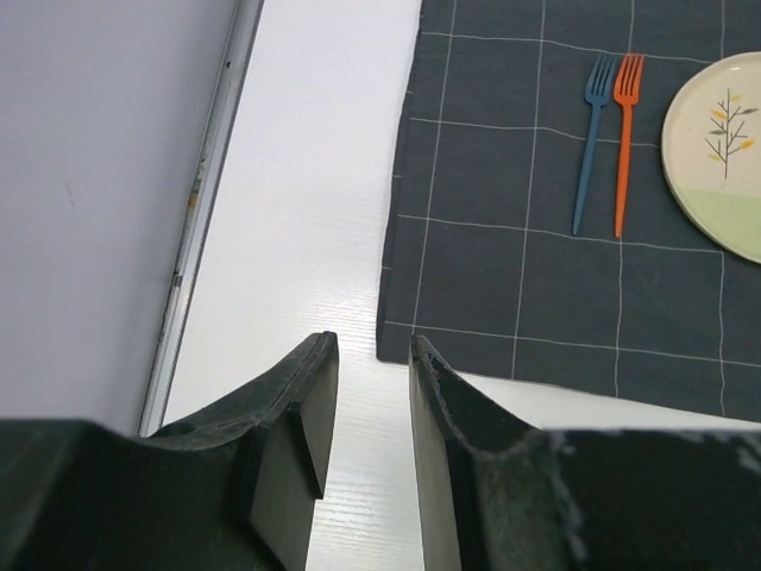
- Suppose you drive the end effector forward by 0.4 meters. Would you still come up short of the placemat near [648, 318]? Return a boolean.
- False
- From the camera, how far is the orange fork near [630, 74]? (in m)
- 0.440 meters.
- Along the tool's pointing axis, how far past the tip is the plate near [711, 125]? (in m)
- The plate: 0.308 meters.
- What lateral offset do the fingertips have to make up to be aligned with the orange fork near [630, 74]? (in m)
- My estimate is 0.234 meters right.
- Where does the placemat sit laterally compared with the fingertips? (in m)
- It's 0.227 meters right.
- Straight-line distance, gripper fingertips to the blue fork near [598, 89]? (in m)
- That's about 0.412 meters.
